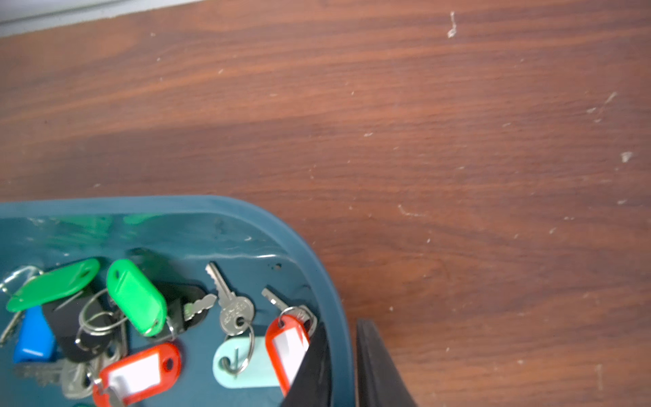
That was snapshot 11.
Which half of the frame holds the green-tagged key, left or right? Left.
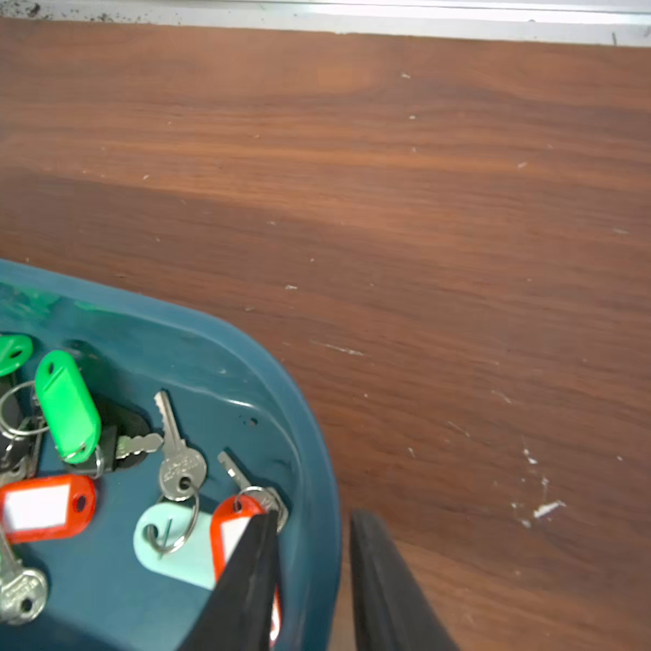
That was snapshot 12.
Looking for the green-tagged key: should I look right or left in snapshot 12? Left.
